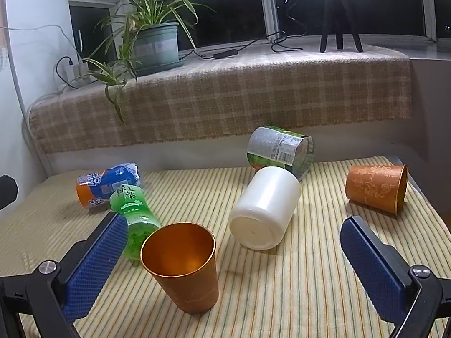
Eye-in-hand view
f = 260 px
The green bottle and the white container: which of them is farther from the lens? the green bottle
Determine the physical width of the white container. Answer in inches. 2.6 inches
